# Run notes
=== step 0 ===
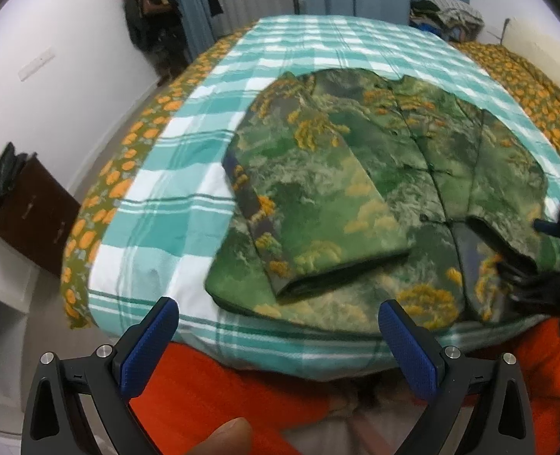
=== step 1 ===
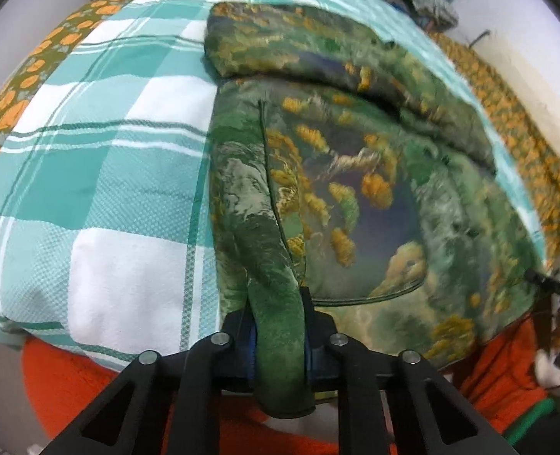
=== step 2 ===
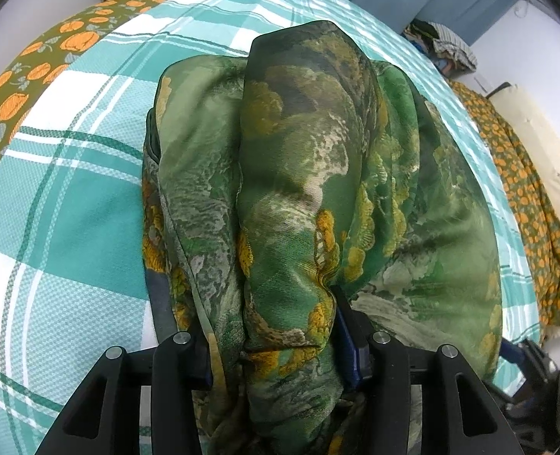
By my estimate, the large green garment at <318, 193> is eight centimetres from the camera.
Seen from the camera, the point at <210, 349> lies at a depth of seven centimetres.
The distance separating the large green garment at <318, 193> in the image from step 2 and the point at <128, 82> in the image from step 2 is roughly nineteen centimetres.
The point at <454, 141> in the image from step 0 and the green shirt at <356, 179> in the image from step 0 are twenty-six centimetres apart.
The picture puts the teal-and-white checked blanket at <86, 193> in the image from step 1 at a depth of twelve centimetres.
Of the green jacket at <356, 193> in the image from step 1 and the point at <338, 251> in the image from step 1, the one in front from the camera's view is the point at <338, 251> in the image from step 1.
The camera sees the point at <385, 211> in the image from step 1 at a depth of sixteen centimetres.
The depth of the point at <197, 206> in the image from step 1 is fifteen centimetres.
